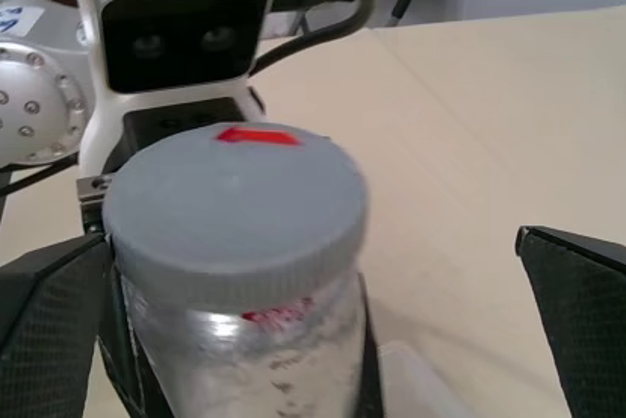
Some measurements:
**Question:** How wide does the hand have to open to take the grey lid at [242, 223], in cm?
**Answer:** roughly 4.7 centimetres

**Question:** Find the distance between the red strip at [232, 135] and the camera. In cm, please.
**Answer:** roughly 12.7 centimetres

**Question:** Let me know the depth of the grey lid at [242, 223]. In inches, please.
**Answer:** roughly 3.9 inches

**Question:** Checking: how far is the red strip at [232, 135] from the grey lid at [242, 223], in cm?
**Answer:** roughly 3.3 centimetres

